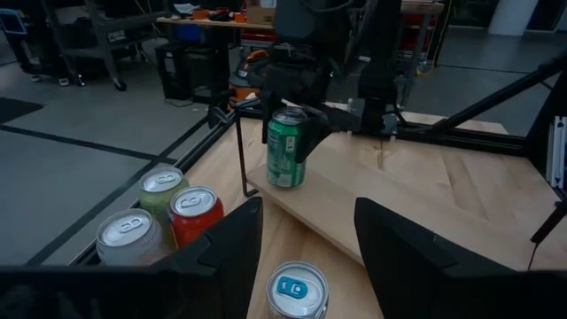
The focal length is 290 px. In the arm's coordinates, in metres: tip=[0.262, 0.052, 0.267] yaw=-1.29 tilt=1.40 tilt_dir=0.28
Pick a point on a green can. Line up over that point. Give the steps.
Green can: pixel (287, 148)
Where the gripper would land: below the image
Gap right in the image ≈ -0.007 m
Gap up in the image ≈ 0.294 m
Image right, in the arm's axes = (cos(yaw), sin(yaw)) = (cos(-1.29), sin(-1.29)) = (0.277, -0.961)
Image up, in the arm's axes = (-sin(yaw), cos(yaw)) = (0.961, 0.277)
Move = gap right × image right + gap up × image up = -0.007 × (0.277, -0.961) + 0.294 × (0.961, 0.277) = (0.281, 0.088) m
New position = tip + move = (0.262, 0.052) + (0.281, 0.088) = (0.543, 0.140) m
Length of the move = √(0.281² + 0.088²) = 0.294 m
Already lined up (within 0.02 m)? 0.294 ≥ 0.02, so no
